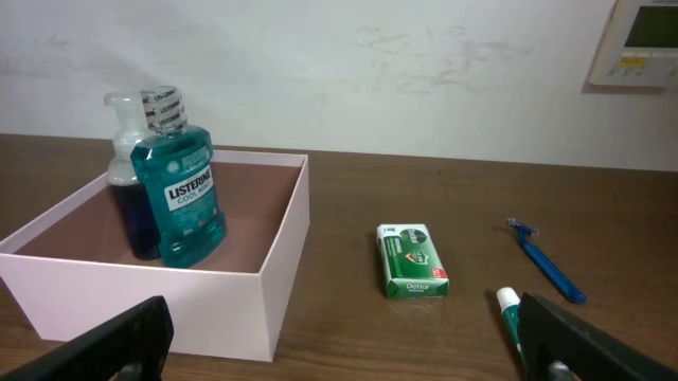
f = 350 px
1. Width across the green soap pack at column 417, row 279, please.
about 5.3 centimeters
